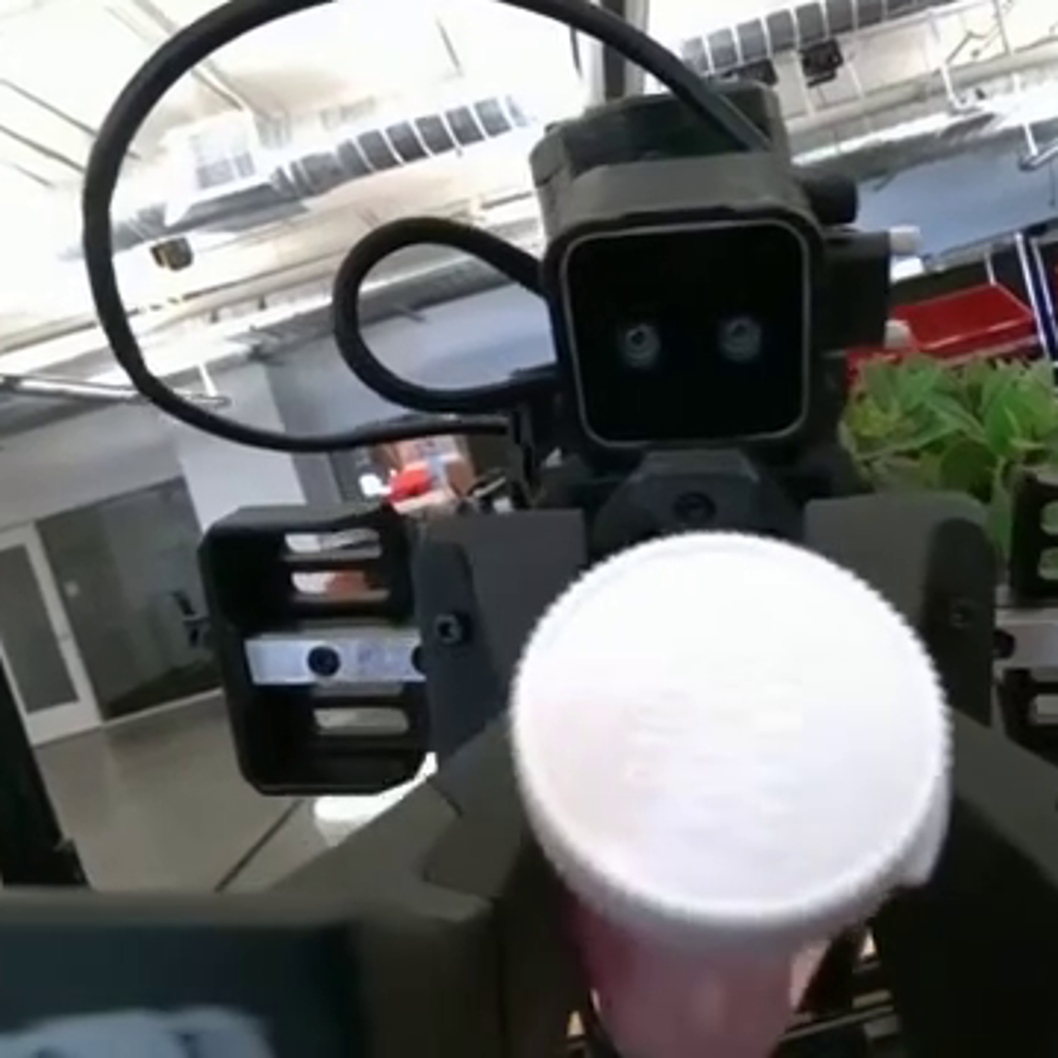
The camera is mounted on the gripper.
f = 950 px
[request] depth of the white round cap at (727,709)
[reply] 6.1 cm.
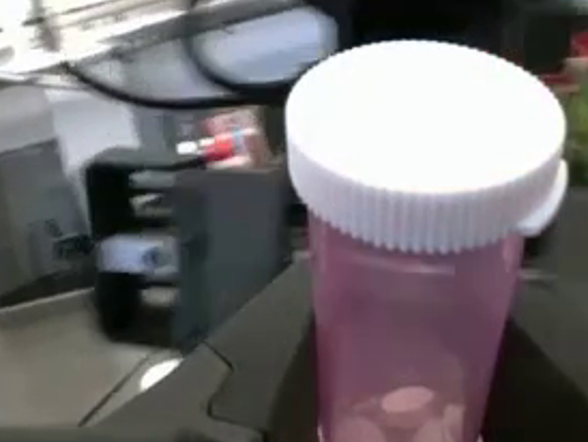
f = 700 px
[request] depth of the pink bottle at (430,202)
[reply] 6.1 cm.
